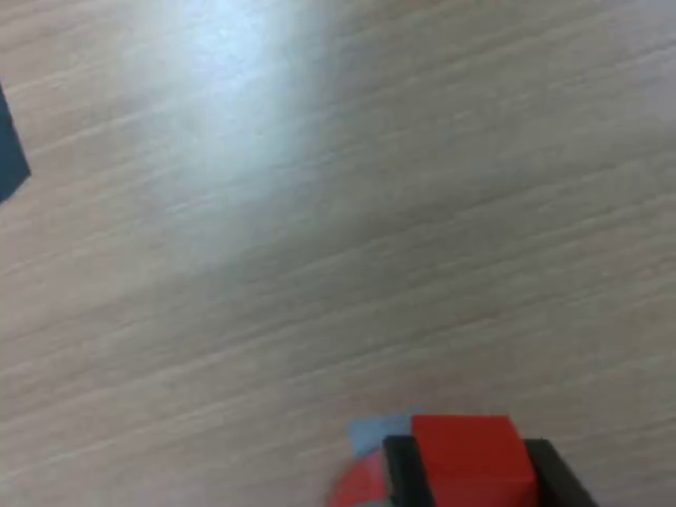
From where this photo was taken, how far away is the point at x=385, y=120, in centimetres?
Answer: 26
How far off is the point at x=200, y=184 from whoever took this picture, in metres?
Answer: 0.27
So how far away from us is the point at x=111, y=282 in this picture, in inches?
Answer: 11
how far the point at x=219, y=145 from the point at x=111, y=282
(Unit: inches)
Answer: 3
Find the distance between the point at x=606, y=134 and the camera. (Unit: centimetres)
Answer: 25
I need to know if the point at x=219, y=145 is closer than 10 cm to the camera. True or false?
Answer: False
